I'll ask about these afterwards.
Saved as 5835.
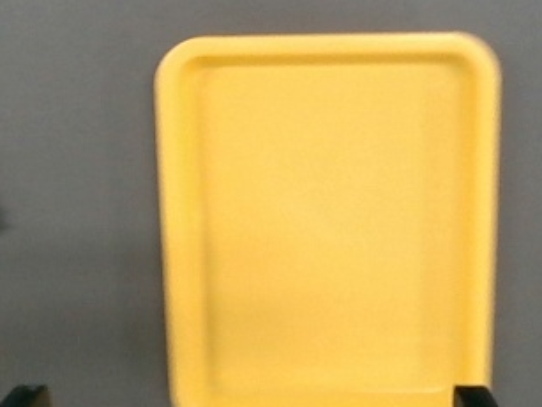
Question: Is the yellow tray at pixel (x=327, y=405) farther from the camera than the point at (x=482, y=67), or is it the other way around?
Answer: yellow tray at pixel (x=327, y=405)

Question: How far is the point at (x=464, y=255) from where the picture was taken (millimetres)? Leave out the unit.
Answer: 572

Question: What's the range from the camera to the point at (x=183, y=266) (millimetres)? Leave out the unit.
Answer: 575

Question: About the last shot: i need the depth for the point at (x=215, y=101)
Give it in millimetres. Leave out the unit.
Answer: 564

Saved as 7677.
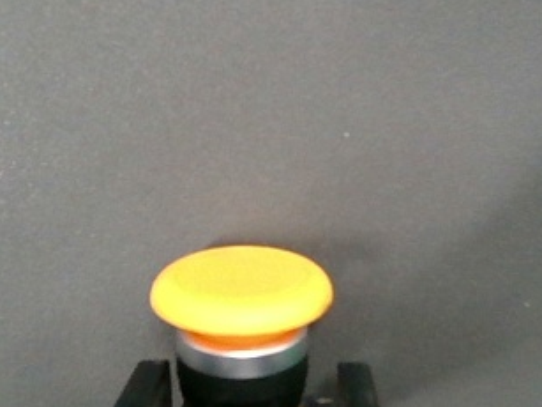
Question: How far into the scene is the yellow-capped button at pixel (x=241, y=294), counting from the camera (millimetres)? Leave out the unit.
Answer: 138

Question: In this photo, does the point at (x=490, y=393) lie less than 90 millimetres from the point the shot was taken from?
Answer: no

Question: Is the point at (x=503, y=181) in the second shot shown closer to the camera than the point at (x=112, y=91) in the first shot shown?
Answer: yes

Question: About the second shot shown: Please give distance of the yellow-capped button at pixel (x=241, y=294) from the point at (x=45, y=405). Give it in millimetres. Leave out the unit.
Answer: 74

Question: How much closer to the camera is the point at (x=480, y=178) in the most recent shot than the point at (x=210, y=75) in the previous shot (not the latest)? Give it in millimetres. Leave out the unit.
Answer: 394

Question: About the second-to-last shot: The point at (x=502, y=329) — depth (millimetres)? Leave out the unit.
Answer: 596

